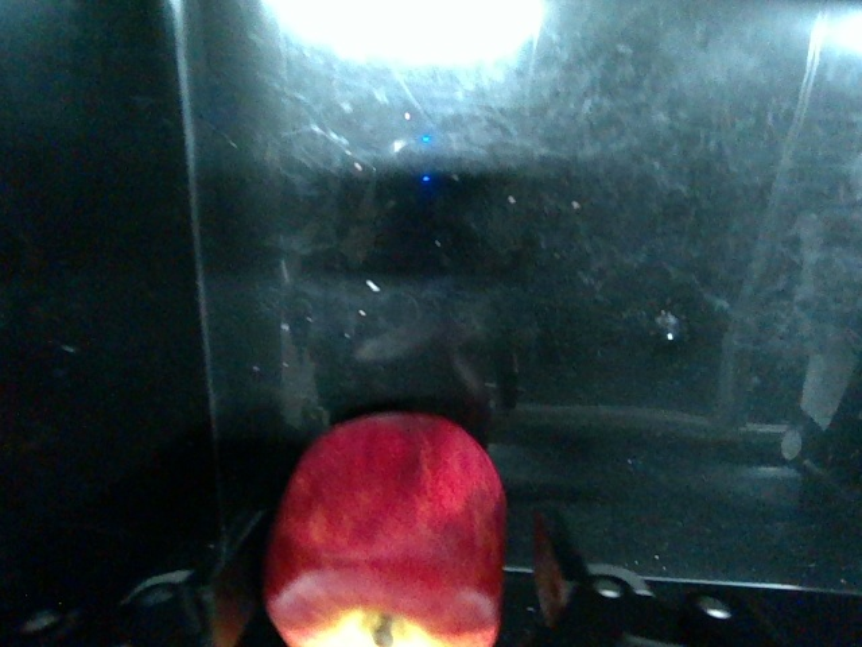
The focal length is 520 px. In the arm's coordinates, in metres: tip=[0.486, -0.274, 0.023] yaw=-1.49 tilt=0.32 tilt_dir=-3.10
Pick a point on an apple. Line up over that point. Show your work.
Apple: pixel (385, 533)
Where the gripper would land: (406, 476)
Error right in the image ≈ -0.001 m
Error up in the image ≈ 0.027 m (measured in the arm's xy plane; from this camera angle, the point appears below the landing spot)
Image right, in the arm's axes = (cos(yaw), sin(yaw)) = (cos(-1.49), sin(-1.49)) = (0.081, -0.997)
Image up, in the arm's axes = (-sin(yaw), cos(yaw)) = (0.997, 0.081)
Move = error right * image right + error up * image up = -0.001 * (0.081, -0.997) + 0.027 * (0.997, 0.081) = (0.027, 0.003) m
New position = tip + move = (0.486, -0.274) + (0.027, 0.003) = (0.513, -0.271) m
Distance to move = sqrt(0.027^2 + 0.003^2) = 0.027 m
Lined up before the move (within 0.02 m)? 0.027 >= 0.02, so no
